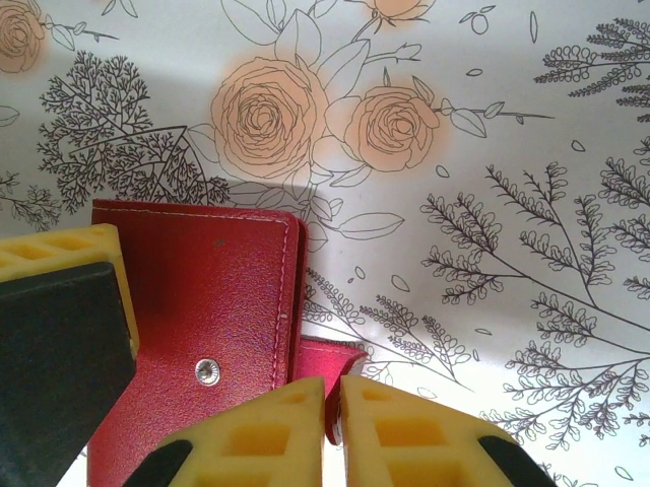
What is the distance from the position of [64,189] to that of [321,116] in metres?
0.10

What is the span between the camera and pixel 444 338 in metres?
0.12

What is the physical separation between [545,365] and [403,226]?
0.06 m

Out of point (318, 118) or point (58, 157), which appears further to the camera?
point (58, 157)

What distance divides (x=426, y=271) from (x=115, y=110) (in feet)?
0.40

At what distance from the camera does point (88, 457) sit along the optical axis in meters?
0.14

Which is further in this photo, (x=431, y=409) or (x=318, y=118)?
(x=318, y=118)

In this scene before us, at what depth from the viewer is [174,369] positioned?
126mm

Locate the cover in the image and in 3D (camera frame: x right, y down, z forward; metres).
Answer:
(203, 294), at (-0.038, 0.016, 0.123)

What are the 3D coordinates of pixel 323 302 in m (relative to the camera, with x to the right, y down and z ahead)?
(-0.002, 0.020, 0.132)

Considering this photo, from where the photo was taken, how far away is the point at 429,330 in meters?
0.13

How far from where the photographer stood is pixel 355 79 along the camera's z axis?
0.12m

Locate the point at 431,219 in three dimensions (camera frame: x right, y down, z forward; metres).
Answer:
(0.032, -0.007, 0.122)

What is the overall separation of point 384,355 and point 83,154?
131 millimetres

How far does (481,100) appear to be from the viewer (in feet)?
0.38

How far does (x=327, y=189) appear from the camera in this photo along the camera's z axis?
5.05 inches

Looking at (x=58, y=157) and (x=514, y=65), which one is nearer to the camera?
(x=514, y=65)

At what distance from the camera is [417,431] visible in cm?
7.2
